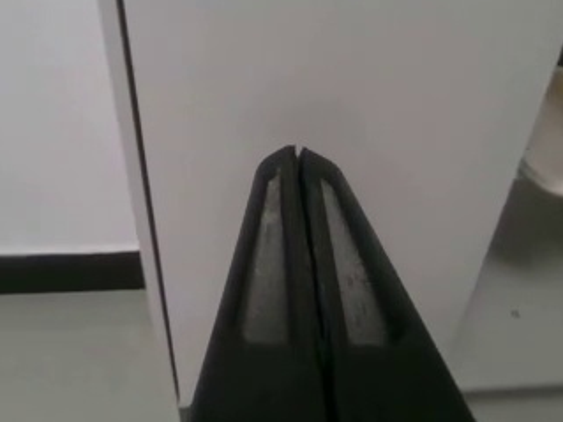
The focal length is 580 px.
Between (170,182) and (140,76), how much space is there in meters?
0.07

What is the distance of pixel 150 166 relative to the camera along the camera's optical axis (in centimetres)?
30.5

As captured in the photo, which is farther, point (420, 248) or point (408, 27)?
point (420, 248)

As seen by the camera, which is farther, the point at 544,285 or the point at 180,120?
the point at 544,285

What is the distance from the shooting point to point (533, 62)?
29.6cm

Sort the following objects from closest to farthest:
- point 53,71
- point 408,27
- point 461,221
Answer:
point 408,27
point 461,221
point 53,71

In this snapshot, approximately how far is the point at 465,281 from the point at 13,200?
1.591 feet

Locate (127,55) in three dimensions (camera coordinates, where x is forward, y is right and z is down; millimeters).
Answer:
(263, -72, -72)

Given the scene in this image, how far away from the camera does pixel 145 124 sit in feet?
0.95

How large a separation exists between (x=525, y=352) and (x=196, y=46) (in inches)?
17.09

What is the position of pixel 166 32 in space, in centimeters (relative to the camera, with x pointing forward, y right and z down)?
(25.9, -5.3, -8.1)

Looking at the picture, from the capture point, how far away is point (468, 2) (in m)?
0.27

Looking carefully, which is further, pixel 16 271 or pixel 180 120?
pixel 16 271

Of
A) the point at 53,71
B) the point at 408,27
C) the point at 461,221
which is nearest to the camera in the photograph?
the point at 408,27

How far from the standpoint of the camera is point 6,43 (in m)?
0.52

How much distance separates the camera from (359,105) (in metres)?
0.30

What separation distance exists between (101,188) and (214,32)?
0.41 m

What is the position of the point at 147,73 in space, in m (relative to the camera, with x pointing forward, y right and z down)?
(0.271, -0.064, -0.066)

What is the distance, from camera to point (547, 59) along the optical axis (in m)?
0.30

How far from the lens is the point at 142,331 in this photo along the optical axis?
683 mm

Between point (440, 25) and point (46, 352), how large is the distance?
57.5 centimetres

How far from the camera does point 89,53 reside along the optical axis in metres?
0.53

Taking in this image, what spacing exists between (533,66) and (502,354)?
0.33 m
